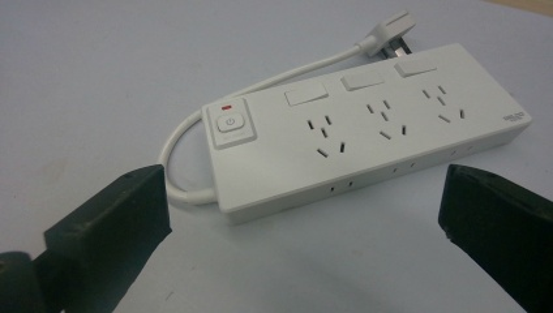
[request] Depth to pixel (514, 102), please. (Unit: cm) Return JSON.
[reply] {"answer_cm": 19.4}
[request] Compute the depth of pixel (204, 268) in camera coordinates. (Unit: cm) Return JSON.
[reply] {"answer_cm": 17.1}
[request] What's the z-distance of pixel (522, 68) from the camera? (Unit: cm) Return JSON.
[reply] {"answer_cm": 24.4}
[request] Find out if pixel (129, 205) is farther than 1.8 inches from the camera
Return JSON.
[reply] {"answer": true}
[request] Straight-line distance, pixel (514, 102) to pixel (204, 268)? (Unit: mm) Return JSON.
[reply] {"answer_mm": 234}
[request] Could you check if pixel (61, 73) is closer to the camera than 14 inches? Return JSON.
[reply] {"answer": true}
